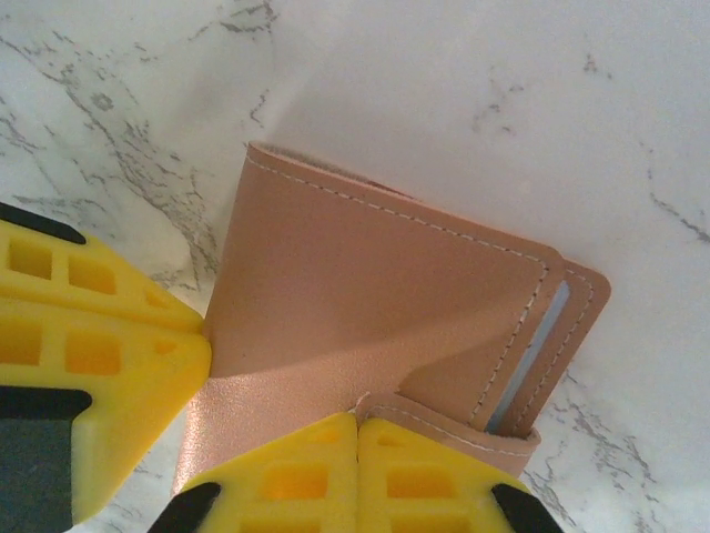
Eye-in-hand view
> What distance is pixel column 409, row 63 from the camera at, in cm? No need to be exact.
about 9 cm
> I want to know how far pixel column 172, row 221 is from the camera. I need it in cm. No need to be exact.
about 11 cm
> what is distance of the pale strip seen at column 535, row 353 to the camera
I need it in cm. No need to be exact.
about 9 cm
> Less than 30 cm from the camera: is that where pixel column 209, row 195 is? Answer yes or no.
yes
> Tell me if pixel column 79, row 134 is nearer to the camera than 20 cm. Answer yes or no.
yes
